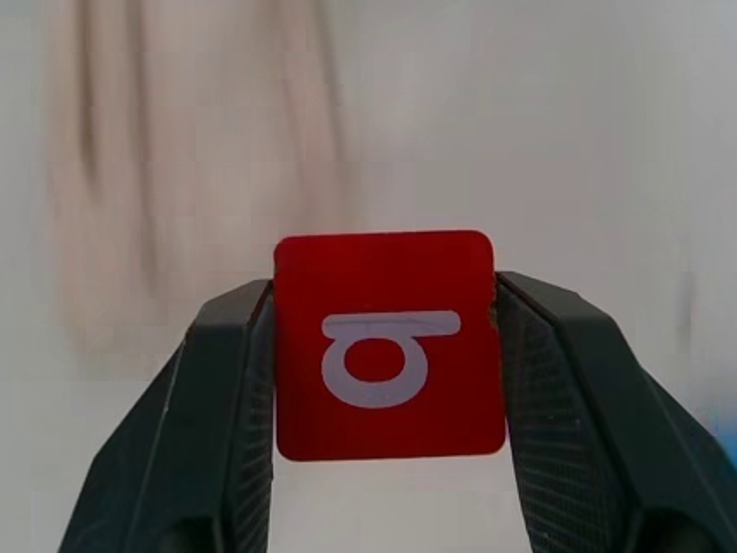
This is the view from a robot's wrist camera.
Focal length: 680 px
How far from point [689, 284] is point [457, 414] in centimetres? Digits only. 9.4
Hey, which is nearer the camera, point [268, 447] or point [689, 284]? point [268, 447]
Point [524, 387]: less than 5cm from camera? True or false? False
